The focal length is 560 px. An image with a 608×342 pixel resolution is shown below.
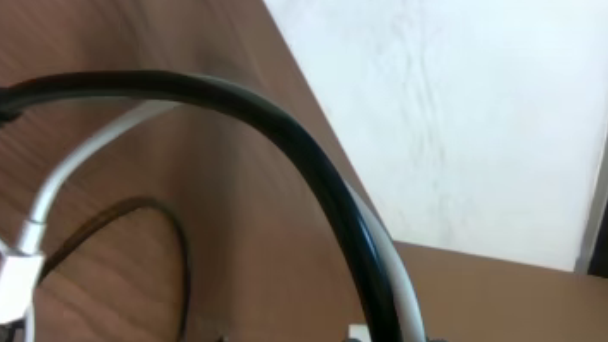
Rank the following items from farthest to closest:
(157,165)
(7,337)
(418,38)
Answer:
1. (418,38)
2. (157,165)
3. (7,337)

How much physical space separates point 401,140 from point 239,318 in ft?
1.02

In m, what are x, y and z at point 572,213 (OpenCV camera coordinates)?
(0.402, 0.064, 0.784)

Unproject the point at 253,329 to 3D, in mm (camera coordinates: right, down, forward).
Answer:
(-57, 186, 675)

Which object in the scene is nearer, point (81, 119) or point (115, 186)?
point (81, 119)

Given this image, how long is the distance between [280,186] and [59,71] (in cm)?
32.7

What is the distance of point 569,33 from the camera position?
1.569 feet

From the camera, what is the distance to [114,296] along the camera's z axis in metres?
0.47

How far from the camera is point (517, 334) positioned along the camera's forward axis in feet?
3.16

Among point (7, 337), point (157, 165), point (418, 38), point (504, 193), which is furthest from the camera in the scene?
point (504, 193)

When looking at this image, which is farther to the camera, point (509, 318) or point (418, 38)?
point (509, 318)

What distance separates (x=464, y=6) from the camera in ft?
1.63

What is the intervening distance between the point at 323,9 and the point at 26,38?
0.28 metres

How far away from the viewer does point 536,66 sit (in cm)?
53.1

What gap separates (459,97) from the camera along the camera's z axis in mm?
623

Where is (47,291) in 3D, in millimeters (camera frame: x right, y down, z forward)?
(-172, 82, 412)

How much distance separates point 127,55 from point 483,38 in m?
0.32

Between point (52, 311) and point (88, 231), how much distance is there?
0.06 m

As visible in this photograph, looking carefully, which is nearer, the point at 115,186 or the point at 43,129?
the point at 43,129

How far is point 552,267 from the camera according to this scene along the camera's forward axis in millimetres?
994

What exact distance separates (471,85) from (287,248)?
1.013ft

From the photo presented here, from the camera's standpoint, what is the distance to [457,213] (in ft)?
3.01

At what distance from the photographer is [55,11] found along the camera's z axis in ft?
1.26
